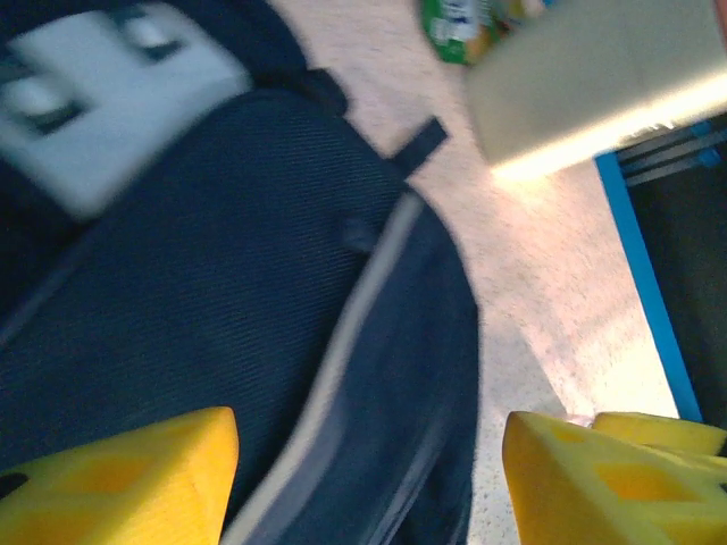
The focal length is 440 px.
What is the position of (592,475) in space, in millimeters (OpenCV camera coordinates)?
(35, 31, 66)

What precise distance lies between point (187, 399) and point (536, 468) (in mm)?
127

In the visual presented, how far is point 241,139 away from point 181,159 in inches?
1.11

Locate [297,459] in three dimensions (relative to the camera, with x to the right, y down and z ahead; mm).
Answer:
(-26, 73, 171)

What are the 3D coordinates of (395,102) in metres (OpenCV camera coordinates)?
(0.028, -0.147, 0.383)

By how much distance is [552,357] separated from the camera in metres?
0.439

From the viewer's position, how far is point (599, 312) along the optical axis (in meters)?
0.497

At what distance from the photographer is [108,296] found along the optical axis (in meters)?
0.153

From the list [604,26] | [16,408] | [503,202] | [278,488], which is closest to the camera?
[16,408]

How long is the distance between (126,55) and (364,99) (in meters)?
0.213

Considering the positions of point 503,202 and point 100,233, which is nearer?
point 100,233

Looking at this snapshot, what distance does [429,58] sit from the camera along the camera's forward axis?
0.415 metres

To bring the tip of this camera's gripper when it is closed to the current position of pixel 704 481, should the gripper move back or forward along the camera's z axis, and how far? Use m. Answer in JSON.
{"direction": "back", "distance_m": 0.029}

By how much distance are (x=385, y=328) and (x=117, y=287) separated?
11.0 cm

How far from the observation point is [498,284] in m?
0.414

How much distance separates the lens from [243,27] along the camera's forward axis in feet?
0.784

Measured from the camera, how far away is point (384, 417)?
19.6 centimetres

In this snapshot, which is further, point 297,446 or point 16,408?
point 297,446

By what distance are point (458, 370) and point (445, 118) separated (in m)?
0.272

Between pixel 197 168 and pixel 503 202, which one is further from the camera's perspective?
pixel 503 202

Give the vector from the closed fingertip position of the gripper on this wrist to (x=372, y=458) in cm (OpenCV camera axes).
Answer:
(0.2, 4.6, 9.7)

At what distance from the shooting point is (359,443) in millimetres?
187

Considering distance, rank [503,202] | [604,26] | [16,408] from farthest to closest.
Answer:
[503,202], [604,26], [16,408]

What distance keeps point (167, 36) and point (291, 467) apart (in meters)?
0.193

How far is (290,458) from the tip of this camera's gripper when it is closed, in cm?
9.0

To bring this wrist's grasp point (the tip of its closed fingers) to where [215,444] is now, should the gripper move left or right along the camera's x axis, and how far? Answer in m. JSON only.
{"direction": "left", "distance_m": 0.029}

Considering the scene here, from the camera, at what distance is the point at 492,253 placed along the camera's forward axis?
0.417 meters
